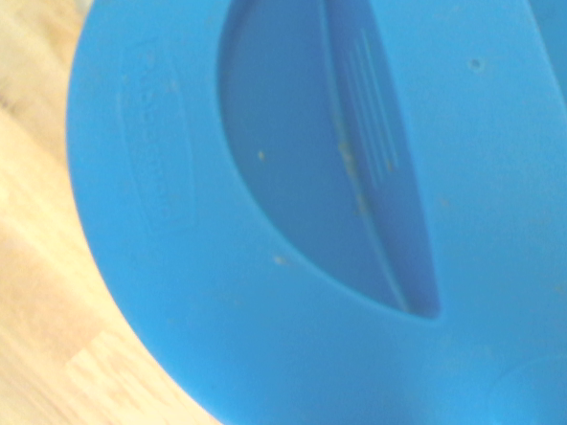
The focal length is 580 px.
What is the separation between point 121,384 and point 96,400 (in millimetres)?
20

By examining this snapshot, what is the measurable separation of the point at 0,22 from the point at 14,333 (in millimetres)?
202

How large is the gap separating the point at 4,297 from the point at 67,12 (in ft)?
0.622

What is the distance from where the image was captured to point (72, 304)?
1.301 feet

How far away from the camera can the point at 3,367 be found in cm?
39.4

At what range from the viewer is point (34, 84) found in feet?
1.236

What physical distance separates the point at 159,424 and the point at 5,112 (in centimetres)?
23.5

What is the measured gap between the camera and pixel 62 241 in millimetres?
390

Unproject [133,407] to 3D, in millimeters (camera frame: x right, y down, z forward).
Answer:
(-104, 136, 411)

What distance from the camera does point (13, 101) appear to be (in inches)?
14.80

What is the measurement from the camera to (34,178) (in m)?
0.383

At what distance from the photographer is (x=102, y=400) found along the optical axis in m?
0.408

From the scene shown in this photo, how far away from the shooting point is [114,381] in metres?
0.408

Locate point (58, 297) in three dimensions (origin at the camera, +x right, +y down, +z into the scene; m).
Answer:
(-0.150, 0.057, 0.394)

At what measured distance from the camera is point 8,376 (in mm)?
396

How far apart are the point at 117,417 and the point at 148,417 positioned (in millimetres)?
21

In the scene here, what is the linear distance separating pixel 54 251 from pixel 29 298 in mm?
35

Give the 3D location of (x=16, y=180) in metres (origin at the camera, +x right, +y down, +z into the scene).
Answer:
(-0.173, -0.021, 0.381)
